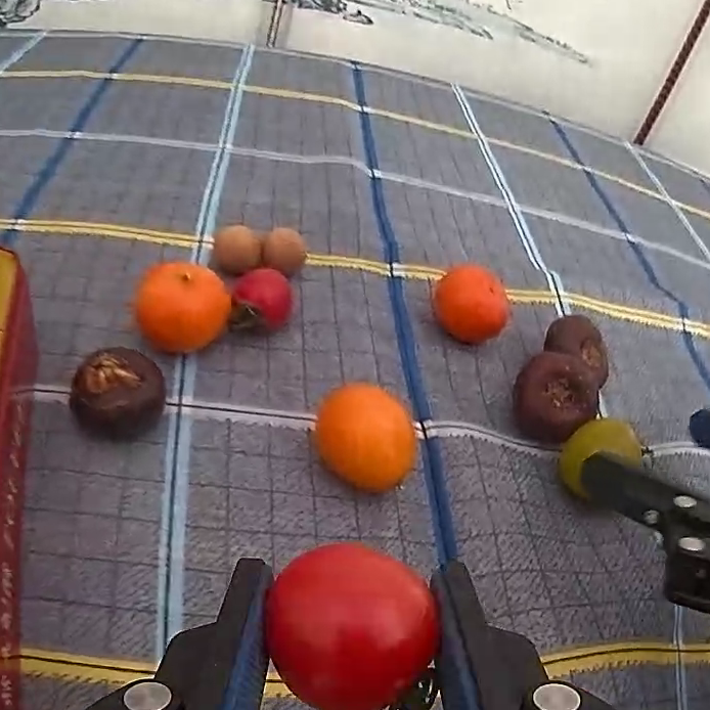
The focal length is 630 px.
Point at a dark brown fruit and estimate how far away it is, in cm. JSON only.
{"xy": [552, 398], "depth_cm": 27.3}
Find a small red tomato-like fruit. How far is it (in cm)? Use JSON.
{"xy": [348, 615], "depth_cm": 9.9}
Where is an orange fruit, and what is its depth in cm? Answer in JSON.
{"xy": [365, 430], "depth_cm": 22.4}
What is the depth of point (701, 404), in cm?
33.6
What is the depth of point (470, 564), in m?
0.232
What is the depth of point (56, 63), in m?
0.432
